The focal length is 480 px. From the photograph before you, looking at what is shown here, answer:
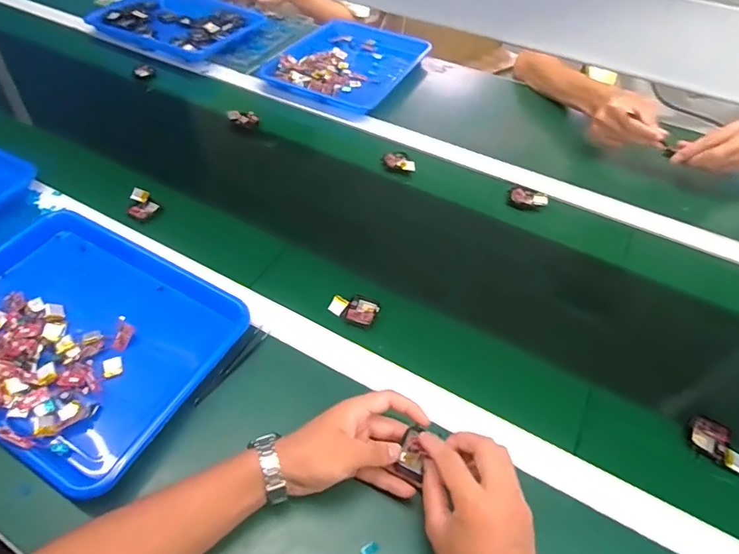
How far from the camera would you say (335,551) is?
41.3 centimetres

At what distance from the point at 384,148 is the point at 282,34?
1.446 ft

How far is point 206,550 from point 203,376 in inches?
6.26

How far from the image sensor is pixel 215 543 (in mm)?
393

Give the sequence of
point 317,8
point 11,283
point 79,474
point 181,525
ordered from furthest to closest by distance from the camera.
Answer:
point 317,8
point 11,283
point 79,474
point 181,525

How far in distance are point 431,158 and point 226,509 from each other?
1.895 ft

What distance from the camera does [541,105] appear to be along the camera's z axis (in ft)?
3.176

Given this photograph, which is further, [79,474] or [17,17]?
[17,17]

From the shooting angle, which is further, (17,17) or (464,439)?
(17,17)

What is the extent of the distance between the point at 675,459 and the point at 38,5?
5.594 ft

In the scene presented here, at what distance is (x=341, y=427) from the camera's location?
420 millimetres

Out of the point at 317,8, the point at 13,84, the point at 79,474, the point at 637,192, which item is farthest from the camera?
the point at 13,84

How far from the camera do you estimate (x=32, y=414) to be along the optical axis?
449mm

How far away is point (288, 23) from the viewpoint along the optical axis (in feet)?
3.472

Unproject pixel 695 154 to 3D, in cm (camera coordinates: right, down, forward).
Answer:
(47.6, -18.0, 75.3)

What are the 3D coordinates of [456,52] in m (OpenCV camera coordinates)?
(0.410, -1.084, 2.365)

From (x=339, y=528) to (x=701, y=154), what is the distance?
2.374ft

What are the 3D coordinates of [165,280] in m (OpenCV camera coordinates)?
(-0.250, 0.004, 0.568)

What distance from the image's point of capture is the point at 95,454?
438 mm

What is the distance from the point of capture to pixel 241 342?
0.529 metres

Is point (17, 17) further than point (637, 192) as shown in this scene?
Yes

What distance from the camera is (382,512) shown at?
43.9cm

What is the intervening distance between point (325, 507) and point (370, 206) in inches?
22.73
